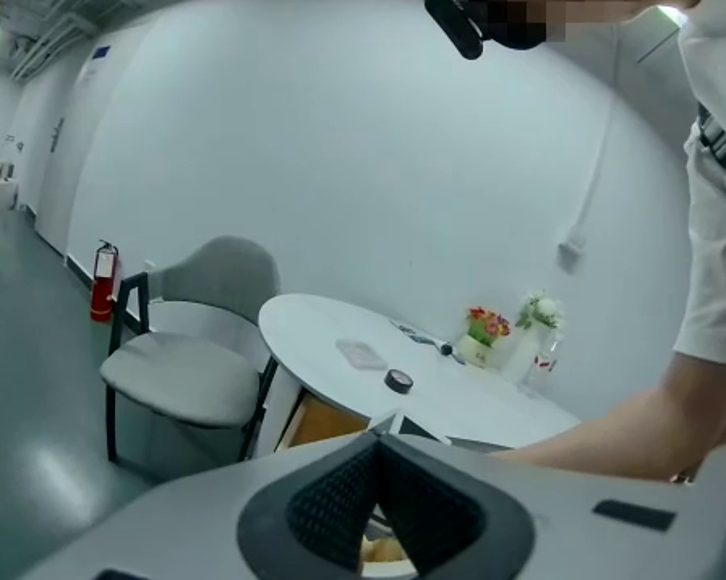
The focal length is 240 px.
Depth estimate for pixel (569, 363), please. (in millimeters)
806
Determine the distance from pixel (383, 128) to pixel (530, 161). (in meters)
0.578
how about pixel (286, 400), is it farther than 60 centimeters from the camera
nope
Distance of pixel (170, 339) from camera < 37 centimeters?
nope
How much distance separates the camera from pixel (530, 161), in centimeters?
77.6
